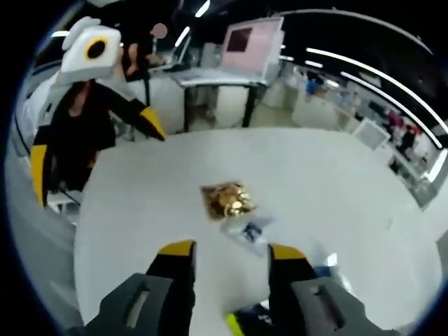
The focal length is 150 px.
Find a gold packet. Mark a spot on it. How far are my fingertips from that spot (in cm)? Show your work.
Where the fingertips would meet: pixel (245, 235), depth ≈ 12.8 cm
Gold packet: pixel (226, 199), depth ≈ 20.9 cm
Ahead = object depth - fingertip depth = 20.9 - 12.8 = 8.1 cm
Right of the fingertips ≈ -2.1 cm
Down from the fingertips ≈ -2.0 cm
Distance = √(ahead² + right² + down²) = √(8.1² + (-2.1)² + (-2.0)²) = 8.6 cm
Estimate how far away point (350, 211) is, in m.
0.223
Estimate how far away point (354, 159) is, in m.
0.415
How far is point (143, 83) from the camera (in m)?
1.058
